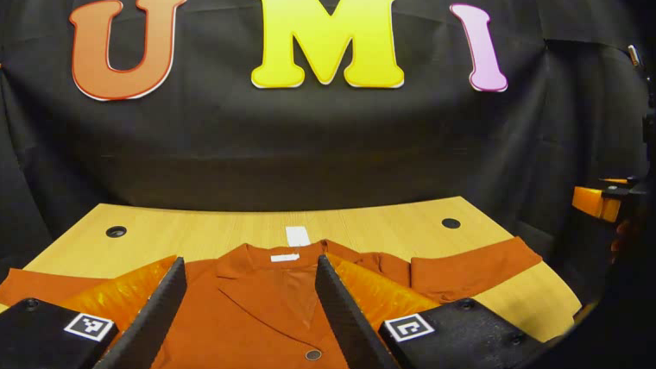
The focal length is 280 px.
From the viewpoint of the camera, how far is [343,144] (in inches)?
25.79

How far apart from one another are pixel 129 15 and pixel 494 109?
3.423 ft

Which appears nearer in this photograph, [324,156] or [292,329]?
[292,329]

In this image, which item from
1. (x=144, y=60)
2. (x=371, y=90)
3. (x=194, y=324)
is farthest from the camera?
(x=371, y=90)

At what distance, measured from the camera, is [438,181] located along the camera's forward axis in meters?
0.791

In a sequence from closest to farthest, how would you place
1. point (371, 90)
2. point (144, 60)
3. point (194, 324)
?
point (194, 324), point (144, 60), point (371, 90)

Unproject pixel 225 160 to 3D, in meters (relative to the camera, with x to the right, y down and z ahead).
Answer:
(-0.234, -0.059, 0.600)

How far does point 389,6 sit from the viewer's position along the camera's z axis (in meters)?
0.539

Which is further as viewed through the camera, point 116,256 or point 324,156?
point 324,156

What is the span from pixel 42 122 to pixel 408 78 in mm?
955

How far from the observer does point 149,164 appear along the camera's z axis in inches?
21.95

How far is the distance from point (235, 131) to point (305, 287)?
1.303 feet

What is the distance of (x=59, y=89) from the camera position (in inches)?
15.23

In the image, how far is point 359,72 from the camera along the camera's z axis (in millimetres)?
587

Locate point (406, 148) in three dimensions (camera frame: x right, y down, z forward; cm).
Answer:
(20.9, -9.9, 70.6)

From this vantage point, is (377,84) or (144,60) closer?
(144,60)

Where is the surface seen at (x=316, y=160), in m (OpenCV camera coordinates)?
(-0.028, -0.065, 0.665)

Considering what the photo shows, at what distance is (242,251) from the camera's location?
0.506m

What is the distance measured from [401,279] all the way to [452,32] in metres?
0.694

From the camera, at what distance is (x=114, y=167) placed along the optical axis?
0.540 meters

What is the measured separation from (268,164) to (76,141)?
19.94 inches

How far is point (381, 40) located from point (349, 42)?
84mm

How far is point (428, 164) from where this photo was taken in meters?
0.753
